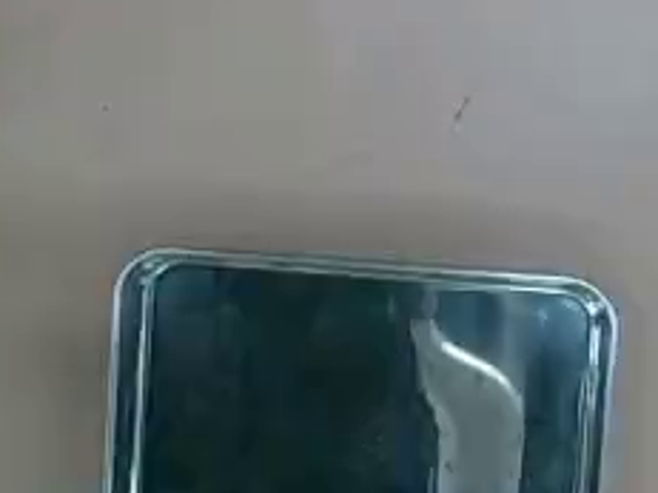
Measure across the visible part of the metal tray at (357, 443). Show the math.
True size ≈ 26.2 cm
Edges: (111, 430), (599, 470)
Apparent size = √((599 - 111)² + (470 - 430)²) = 490 px
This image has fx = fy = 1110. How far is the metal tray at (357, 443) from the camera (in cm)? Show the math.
Depth = focal length · true size / apparent size = 1110 · 26.2 / 490 = 59.4 cm
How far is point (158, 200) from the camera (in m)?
0.59
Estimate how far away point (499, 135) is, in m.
0.59
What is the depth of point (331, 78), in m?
0.59
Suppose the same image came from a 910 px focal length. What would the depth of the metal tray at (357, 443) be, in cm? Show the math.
Depth = focal length · true size / apparent size = 910 · 26.2 / 490 = 48.7 cm
